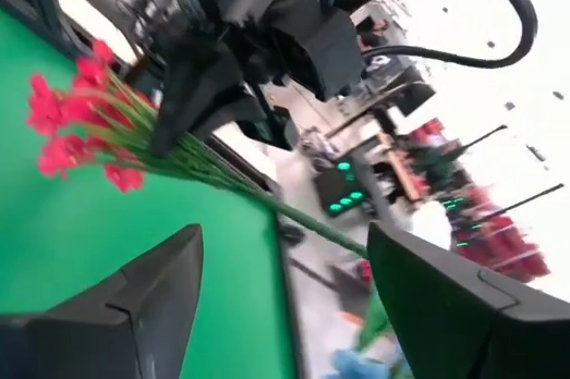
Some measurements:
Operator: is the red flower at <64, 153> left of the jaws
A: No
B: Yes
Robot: B
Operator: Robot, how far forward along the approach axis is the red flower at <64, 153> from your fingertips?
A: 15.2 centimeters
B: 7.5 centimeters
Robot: A
